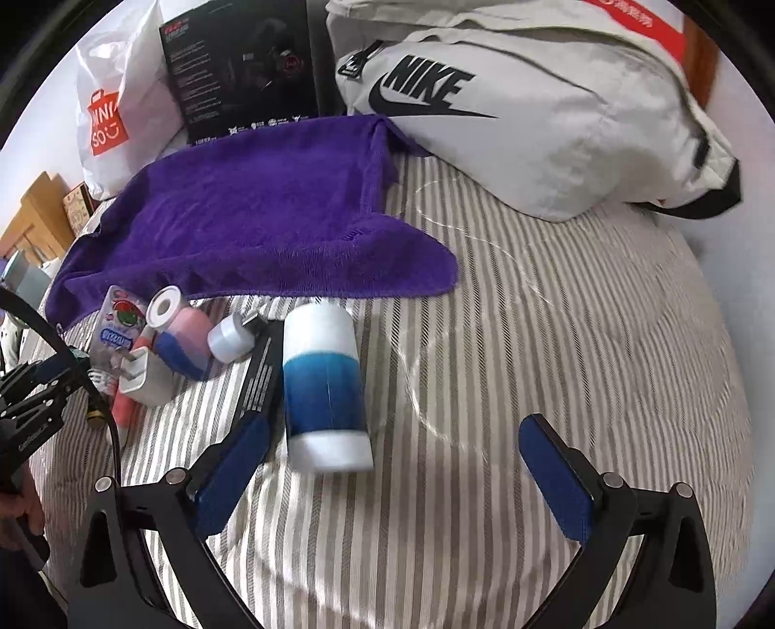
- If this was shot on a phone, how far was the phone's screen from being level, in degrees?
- 33°
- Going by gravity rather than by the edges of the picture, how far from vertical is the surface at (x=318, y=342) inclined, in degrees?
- 86°
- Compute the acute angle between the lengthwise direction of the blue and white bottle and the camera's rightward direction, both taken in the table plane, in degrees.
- 81°
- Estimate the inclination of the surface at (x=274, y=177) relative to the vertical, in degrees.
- 89°
